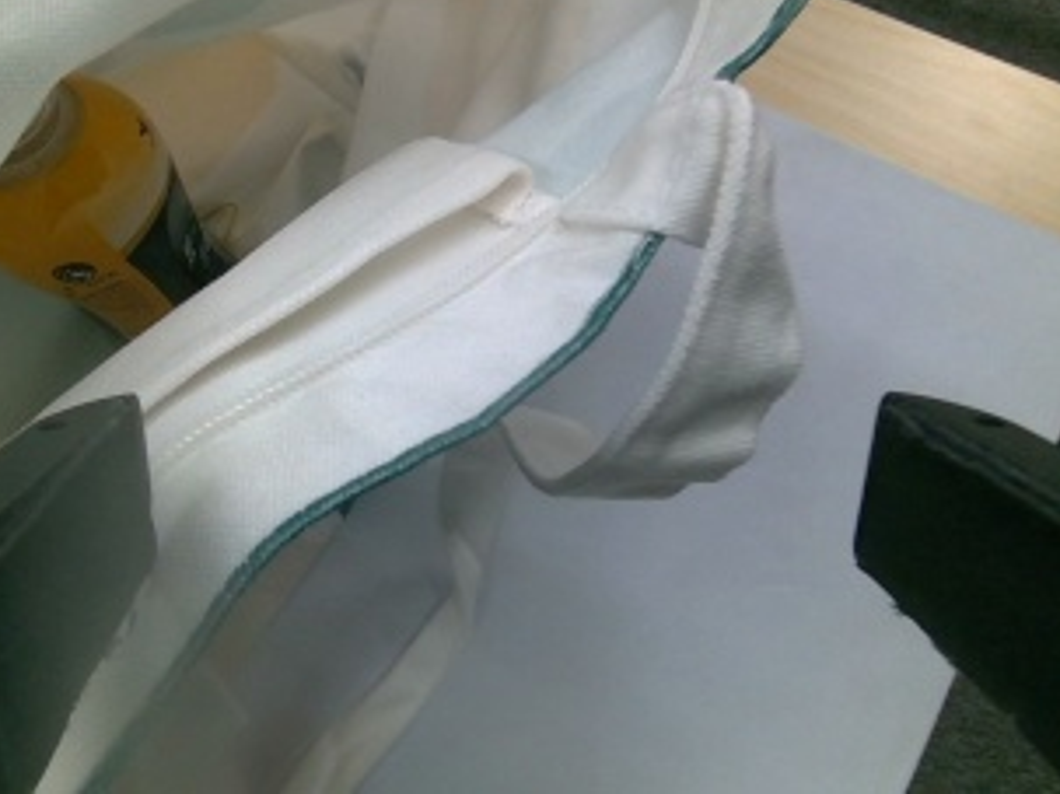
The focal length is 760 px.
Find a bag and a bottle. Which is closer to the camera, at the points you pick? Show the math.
Bag: pixel (488, 239), depth ≈ 11.9 cm
Bottle: pixel (82, 218), depth ≈ 19.8 cm
Depths: 11.9 < 19.8
Closer to the camera: bag
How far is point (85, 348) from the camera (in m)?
0.32
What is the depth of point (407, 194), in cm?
12.4
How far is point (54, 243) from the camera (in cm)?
19.8
